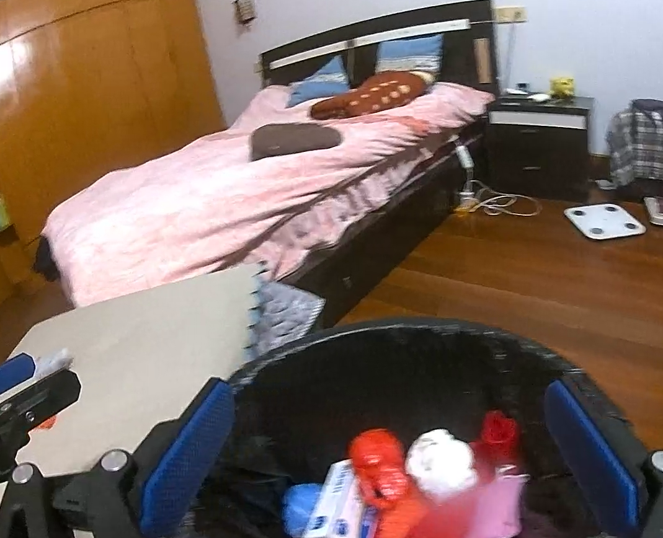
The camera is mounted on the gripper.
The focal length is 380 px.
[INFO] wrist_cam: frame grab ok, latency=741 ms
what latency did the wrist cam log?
741 ms
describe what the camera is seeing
A gripper with blue pads is over a black-lined bin holding colorful crumpled items, in a bedroom with a pink-covered bed and a wood floor.
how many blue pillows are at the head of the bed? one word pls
Two
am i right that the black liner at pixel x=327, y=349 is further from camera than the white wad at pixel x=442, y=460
Yes.
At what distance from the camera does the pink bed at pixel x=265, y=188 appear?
1.00m.
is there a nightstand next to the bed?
Yes, a dark one.
